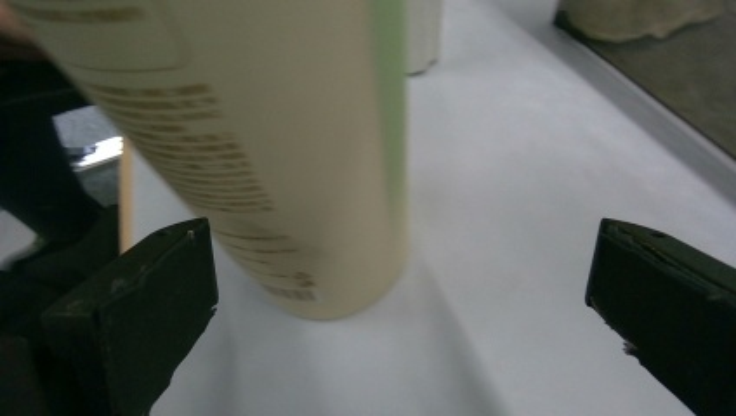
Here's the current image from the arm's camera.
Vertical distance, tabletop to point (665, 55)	27 millimeters
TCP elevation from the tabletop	70 millimeters
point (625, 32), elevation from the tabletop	25 millimeters
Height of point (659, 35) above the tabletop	35 millimeters
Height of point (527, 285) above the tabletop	0 millimeters
